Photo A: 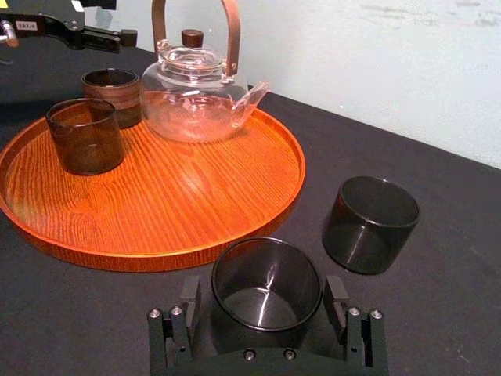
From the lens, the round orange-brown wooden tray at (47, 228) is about 10.4 inches away.
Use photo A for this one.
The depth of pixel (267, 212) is 12.2 inches.
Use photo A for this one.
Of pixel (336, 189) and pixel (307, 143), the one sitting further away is pixel (307, 143).
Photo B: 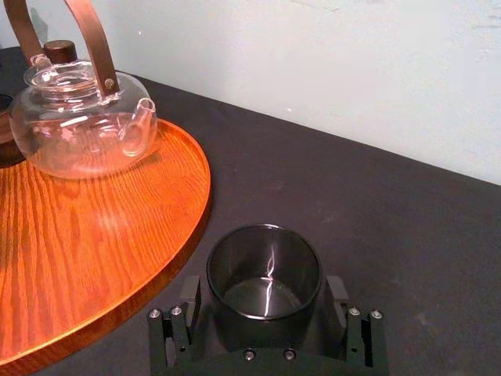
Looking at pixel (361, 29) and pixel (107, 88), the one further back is pixel (361, 29).
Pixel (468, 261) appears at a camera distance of 10.1 inches.
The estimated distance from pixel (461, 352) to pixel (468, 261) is 3.4 inches.
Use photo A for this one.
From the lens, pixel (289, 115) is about 19.9 inches away.
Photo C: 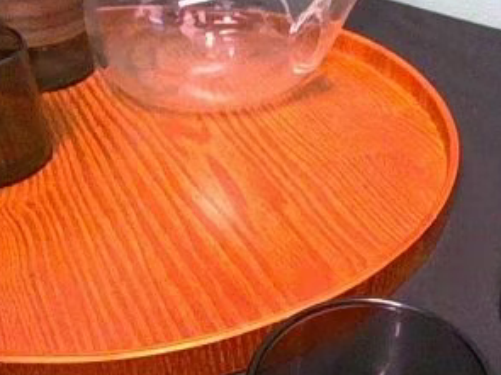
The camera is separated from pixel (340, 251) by 11.6 inches.
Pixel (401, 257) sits 10.6 inches from the camera.
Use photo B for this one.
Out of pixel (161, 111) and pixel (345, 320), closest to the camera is pixel (345, 320).
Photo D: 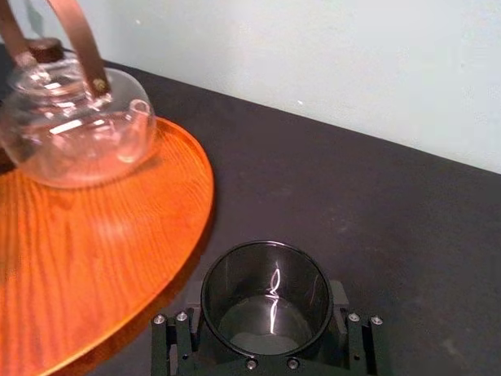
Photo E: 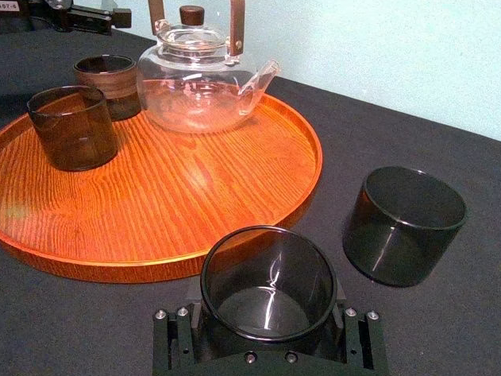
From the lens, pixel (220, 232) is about 9.7 inches away.
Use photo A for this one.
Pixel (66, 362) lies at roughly 7.4 inches from the camera.
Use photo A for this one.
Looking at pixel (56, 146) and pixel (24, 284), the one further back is pixel (56, 146).
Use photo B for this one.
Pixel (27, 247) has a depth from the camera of 10.1 inches.
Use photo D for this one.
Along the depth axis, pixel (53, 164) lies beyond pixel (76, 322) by 3.0 inches.
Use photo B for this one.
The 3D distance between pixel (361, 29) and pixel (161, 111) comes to 11.7 inches.
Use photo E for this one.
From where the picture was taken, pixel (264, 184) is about 11.7 inches away.
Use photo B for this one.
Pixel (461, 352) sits 7.8 inches from the camera.
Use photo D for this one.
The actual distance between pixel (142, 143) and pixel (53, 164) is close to 3.2 inches.
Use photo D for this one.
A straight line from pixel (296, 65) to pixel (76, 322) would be 13.8 inches long.
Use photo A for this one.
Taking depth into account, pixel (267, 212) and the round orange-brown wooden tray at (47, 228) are 7.8 inches apart.
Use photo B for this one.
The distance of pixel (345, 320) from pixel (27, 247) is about 10.1 inches.
